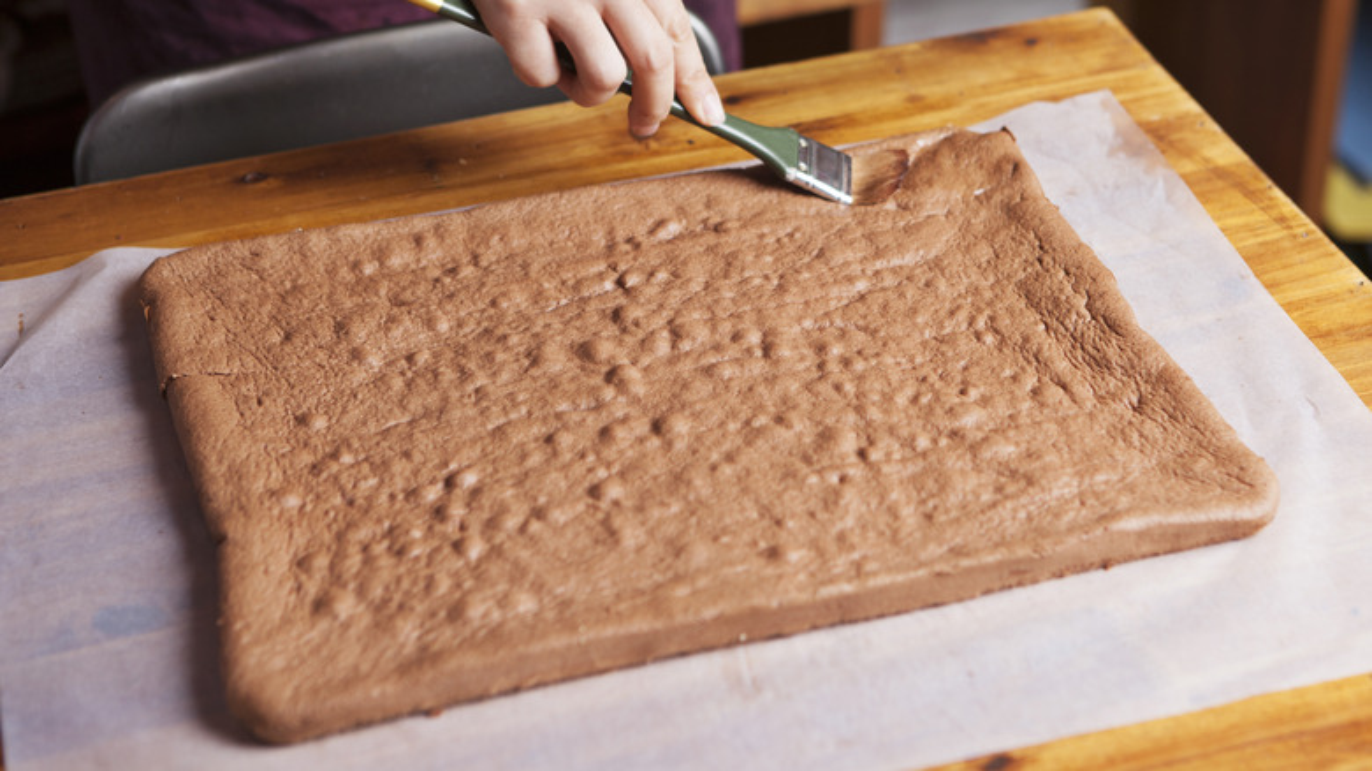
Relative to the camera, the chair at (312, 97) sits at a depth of 40 inches.
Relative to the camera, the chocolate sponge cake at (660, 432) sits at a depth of 31 inches.
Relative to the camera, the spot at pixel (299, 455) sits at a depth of 31 inches.
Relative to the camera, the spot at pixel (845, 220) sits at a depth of 36 inches.
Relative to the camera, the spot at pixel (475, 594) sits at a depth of 29 inches.
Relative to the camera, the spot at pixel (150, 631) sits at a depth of 30 inches.
